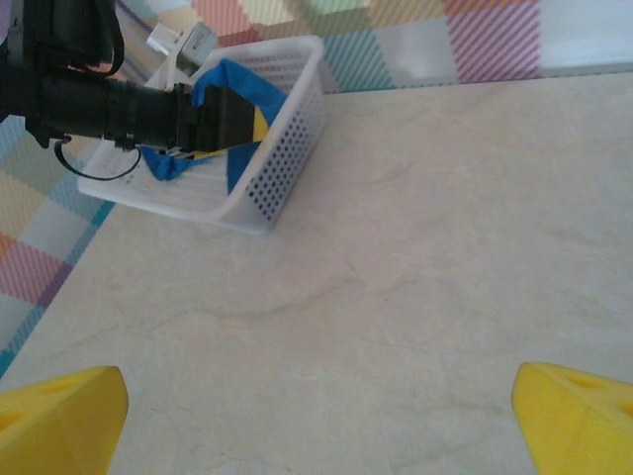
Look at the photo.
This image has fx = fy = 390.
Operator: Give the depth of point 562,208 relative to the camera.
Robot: I'd say 0.333 m.
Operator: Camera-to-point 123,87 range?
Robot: Depth: 0.336 m.
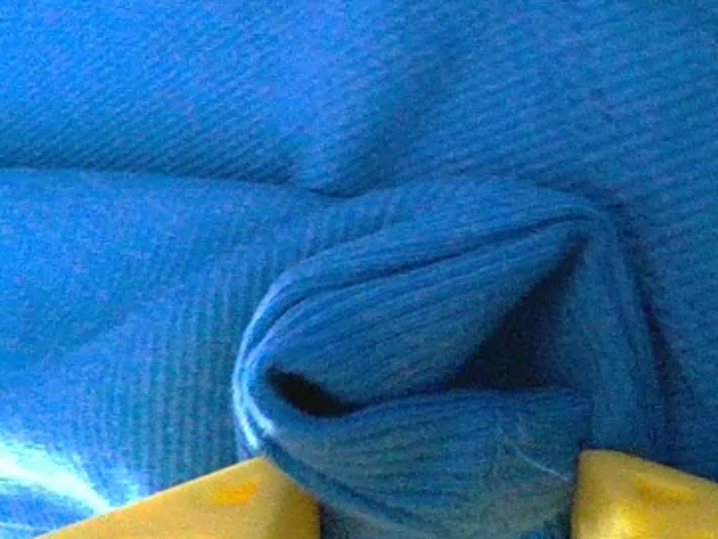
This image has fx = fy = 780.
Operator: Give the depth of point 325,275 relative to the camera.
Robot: I'd say 0.088 m.
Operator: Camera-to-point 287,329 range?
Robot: Depth: 0.085 m.
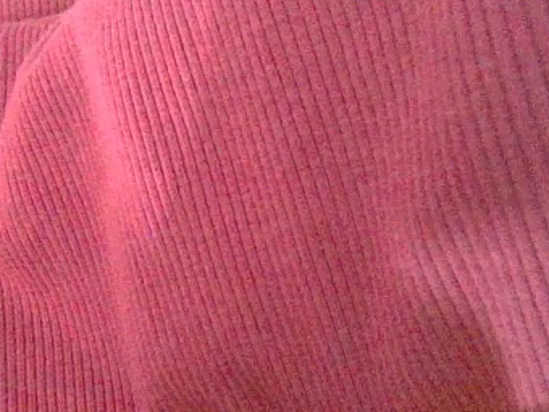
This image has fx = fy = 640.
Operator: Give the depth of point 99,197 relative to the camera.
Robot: I'd say 0.099 m.
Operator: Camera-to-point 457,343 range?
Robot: Depth: 0.076 m.
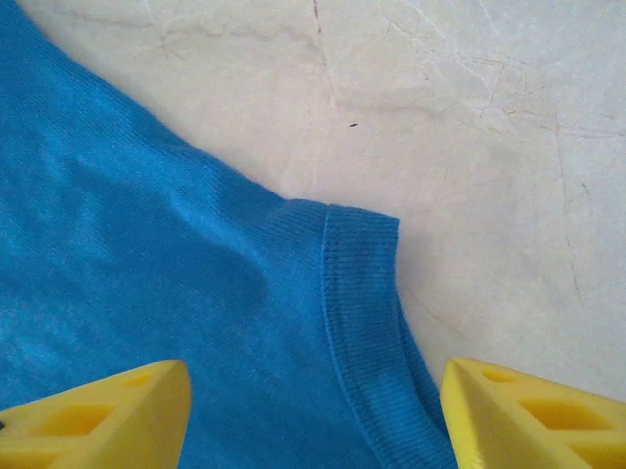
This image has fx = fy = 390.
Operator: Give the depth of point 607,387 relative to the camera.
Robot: I'd say 0.124 m.
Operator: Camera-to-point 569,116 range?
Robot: Depth: 0.131 m.
